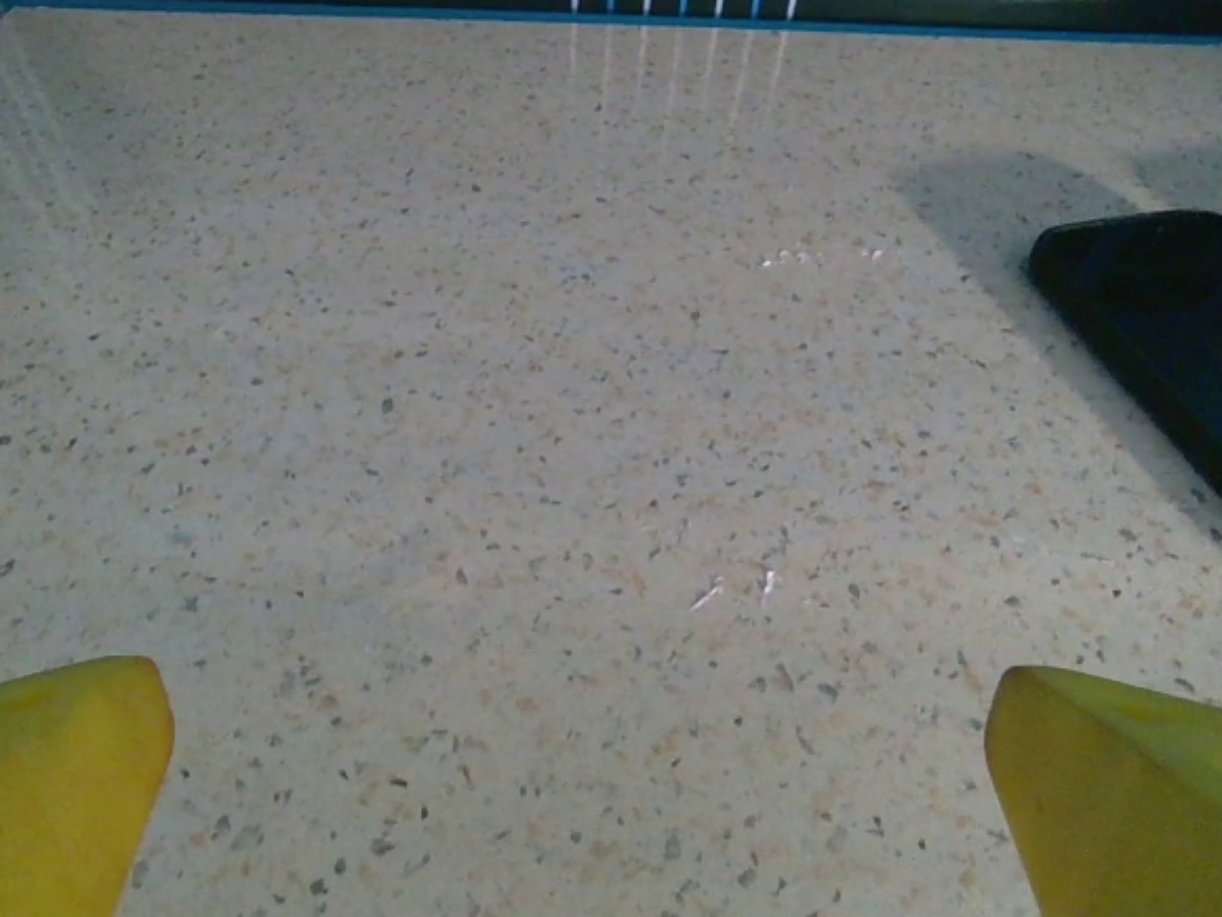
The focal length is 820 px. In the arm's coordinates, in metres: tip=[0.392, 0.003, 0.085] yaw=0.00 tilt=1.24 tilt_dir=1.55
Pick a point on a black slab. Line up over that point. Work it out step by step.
Black slab: at (1159, 317)
Where the gripper would land: (556, 886)
Error right in the image ≈ 0.175 m
Error up in the image ≈ 0.148 m
Image right, in the arm's axes = (cos(yaw), sin(yaw)) = (cos(0.00), sin(0.00)) = (1.000, 0.000)
Image up, in the arm's axes = (-sin(yaw), cos(yaw)) = (0.000, 1.000)
Move = error right × image right + error up × image up = 0.175 × (1.000, 0.000) + 0.148 × (0.000, 1.000) = (0.175, 0.148) m
Target = tip + move = (0.392, 0.003) + (0.175, 0.148) = (0.567, 0.151) m
Distance to move = √(0.175² + 0.148²) = 0.229 m
Already lined up (within 0.02 m)? 0.229 ≥ 0.02, so no
